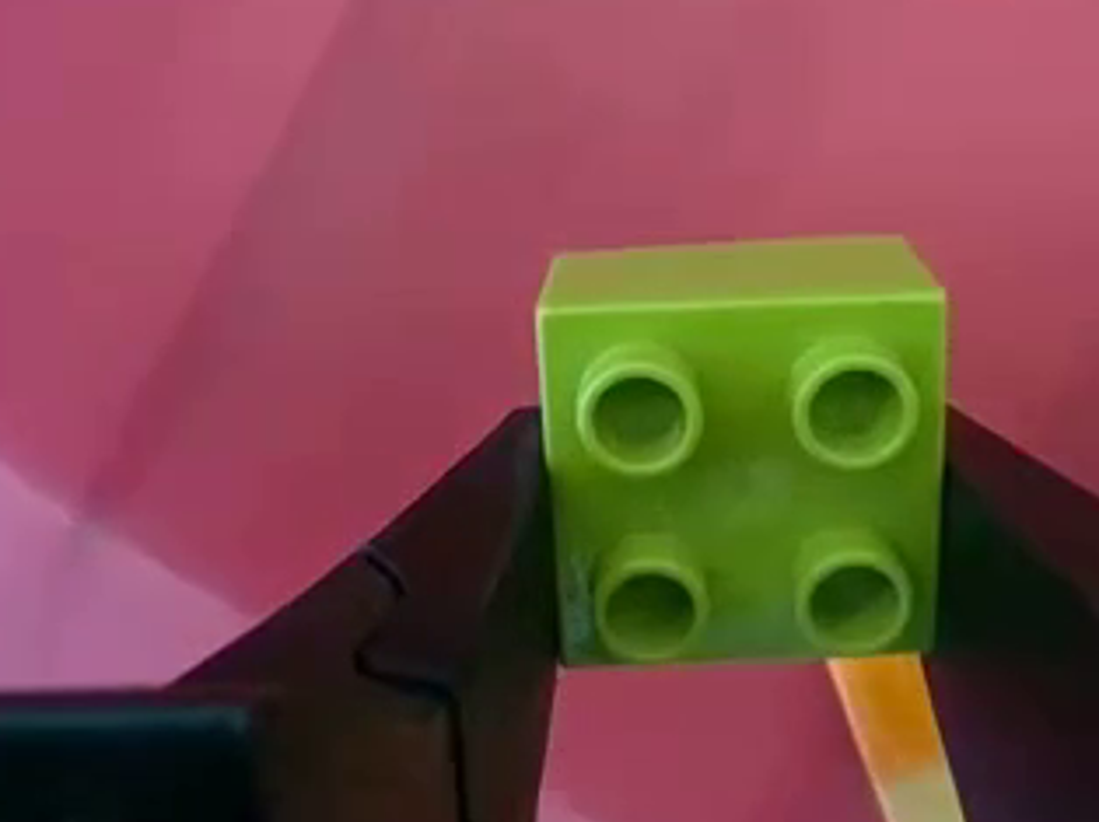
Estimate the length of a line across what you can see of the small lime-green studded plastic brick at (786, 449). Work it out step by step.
Physical size ≈ 3.1 cm
Opposite edges: (547, 456), (942, 446)
Size in the image = √((942 − 547)² + (456 − 446)²) = 395 px
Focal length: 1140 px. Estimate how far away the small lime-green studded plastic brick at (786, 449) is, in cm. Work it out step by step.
Depth = focal length × physical size / size in the image = 1140 × 3.1 / 395 = 8.9 cm
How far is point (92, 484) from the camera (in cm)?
14.1
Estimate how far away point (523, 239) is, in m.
0.138
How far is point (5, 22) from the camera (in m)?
0.134
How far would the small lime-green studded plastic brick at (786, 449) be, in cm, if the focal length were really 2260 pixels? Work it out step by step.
Depth = focal length × physical size / size in the image = 2260 × 3.1 / 395 = 17.7 cm
